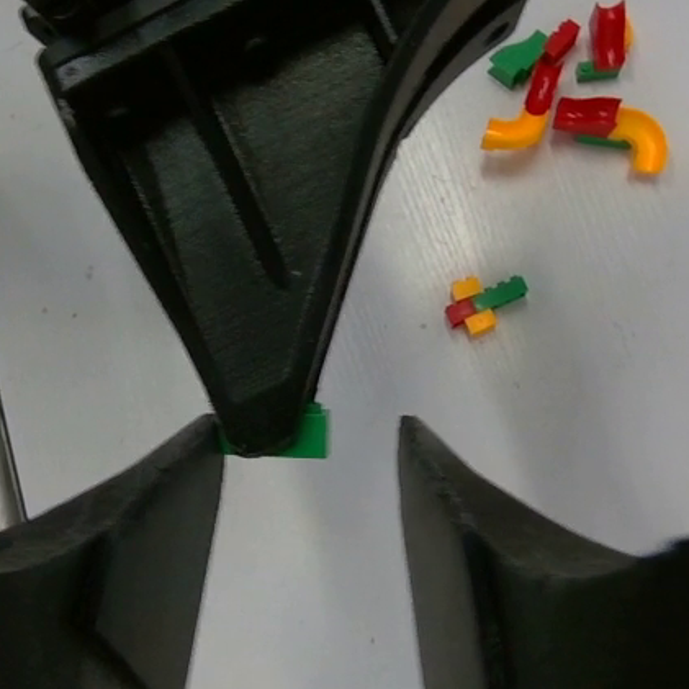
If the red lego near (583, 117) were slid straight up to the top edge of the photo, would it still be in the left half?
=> No
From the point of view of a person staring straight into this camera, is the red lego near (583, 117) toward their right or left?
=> Left
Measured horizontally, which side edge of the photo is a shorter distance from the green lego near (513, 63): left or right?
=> Right
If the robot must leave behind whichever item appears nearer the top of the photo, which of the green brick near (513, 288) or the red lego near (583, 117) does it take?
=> The green brick
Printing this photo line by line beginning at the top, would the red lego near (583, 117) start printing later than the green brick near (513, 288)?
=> No
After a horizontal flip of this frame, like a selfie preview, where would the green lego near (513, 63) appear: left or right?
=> Left
